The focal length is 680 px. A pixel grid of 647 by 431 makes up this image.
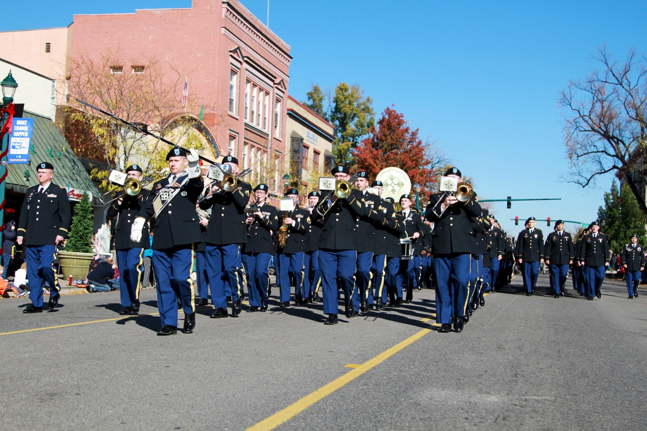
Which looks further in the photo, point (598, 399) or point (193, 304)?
point (193, 304)

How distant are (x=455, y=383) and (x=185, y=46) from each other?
31429 mm

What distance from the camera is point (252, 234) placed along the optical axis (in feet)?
39.1

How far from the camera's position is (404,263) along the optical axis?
49.9 feet

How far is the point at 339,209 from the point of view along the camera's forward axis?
998 cm

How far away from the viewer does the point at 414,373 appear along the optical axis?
6.25 meters

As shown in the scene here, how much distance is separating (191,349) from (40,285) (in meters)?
4.46

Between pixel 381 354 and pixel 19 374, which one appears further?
pixel 381 354

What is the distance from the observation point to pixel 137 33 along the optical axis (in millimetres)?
35219

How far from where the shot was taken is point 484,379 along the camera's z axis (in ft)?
19.9

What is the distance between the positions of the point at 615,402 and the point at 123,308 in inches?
290

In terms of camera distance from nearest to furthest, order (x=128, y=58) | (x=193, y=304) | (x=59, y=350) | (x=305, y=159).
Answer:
(x=59, y=350), (x=193, y=304), (x=128, y=58), (x=305, y=159)

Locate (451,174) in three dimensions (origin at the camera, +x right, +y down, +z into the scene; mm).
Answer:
(1755, -564, 9312)

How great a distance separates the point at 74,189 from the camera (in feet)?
81.8

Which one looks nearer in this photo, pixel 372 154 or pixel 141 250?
pixel 141 250

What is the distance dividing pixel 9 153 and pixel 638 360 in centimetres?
1463

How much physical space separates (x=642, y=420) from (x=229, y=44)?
3272 cm

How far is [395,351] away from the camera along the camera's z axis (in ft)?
24.4

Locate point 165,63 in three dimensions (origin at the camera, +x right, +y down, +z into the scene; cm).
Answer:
(-809, -779, 3472)

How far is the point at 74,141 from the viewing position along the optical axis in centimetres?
2780

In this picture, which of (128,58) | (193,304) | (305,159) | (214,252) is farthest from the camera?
(305,159)

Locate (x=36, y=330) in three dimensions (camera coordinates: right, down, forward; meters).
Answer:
(-3.49, 1.40, 8.27)

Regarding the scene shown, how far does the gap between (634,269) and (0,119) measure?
2118cm
